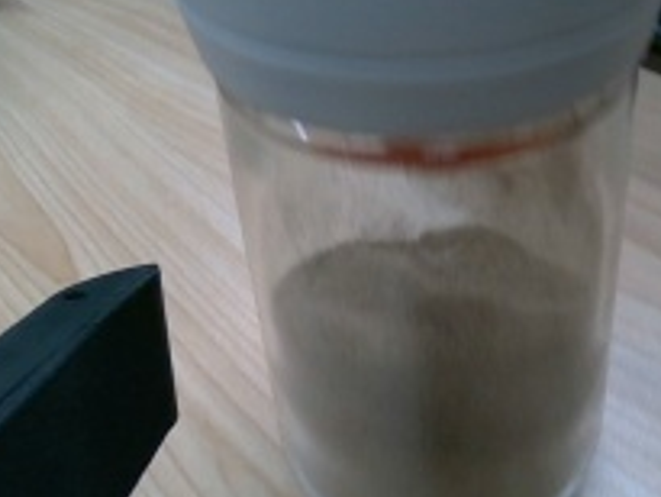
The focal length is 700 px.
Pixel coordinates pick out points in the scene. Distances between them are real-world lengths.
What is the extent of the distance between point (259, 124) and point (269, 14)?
0.016 metres

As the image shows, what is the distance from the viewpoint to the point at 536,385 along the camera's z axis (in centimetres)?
9.7

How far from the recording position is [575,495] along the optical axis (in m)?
0.122

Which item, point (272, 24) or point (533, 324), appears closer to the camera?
point (272, 24)

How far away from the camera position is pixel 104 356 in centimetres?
6.8

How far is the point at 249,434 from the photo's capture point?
141 millimetres

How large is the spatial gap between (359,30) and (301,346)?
0.161 feet

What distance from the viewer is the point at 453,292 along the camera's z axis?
0.278 ft

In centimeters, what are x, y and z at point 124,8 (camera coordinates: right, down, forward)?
(-7.4, -8.8, 26.7)

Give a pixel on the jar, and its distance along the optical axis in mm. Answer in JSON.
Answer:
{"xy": [436, 272], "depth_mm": 83}

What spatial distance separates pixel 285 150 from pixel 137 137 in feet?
0.464

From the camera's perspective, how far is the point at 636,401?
0.134 metres

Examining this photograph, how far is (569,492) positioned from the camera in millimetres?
117

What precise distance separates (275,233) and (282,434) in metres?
0.051

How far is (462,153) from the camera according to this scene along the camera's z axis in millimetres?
74

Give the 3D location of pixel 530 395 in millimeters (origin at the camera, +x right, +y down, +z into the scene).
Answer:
(28, 21, 97)

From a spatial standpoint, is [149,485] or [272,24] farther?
[149,485]

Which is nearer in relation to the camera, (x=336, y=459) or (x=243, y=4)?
(x=243, y=4)
